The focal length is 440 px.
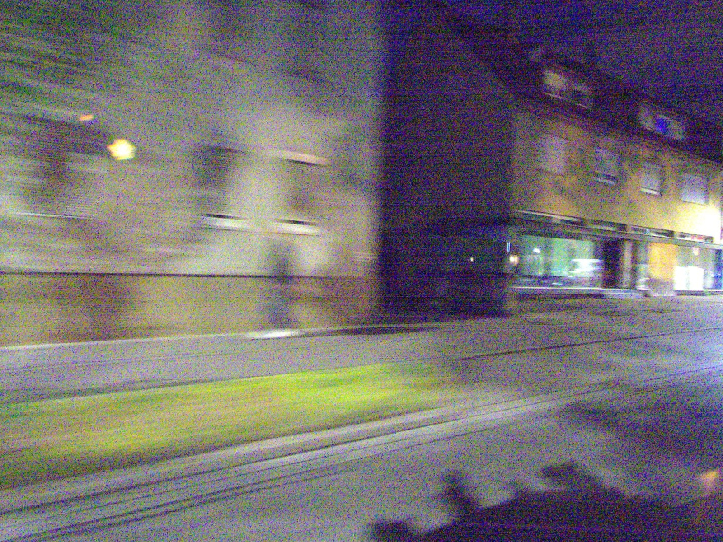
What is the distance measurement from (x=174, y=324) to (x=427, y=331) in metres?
4.64

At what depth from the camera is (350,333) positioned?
27.1ft

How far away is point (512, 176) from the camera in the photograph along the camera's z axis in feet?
56.2

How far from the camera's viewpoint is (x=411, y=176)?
22123mm

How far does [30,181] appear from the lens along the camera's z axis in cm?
665

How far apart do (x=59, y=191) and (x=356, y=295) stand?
556cm

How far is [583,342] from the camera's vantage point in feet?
27.5

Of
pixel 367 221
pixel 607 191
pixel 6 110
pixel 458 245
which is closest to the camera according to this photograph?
pixel 6 110

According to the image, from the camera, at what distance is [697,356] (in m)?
7.72

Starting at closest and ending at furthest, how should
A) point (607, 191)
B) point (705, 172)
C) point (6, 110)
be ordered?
point (6, 110), point (607, 191), point (705, 172)

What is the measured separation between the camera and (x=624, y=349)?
7.95 metres

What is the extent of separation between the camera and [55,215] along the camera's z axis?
6.70 m

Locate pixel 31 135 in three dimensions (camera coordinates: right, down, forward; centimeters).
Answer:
(-492, -194, 655)

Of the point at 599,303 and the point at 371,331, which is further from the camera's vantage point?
the point at 599,303

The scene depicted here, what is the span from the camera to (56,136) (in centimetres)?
677

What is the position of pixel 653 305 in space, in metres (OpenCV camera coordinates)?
(10.05, 1.13, 15.52)

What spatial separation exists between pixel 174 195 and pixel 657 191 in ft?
77.6

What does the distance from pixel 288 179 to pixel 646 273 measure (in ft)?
64.2

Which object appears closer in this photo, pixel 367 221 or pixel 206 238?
pixel 206 238

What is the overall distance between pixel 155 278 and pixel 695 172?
2842 cm

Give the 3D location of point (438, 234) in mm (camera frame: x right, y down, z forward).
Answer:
(3460, -1587, 20255)

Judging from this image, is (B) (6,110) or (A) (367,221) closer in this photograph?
(B) (6,110)

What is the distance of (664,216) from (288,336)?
23111 mm
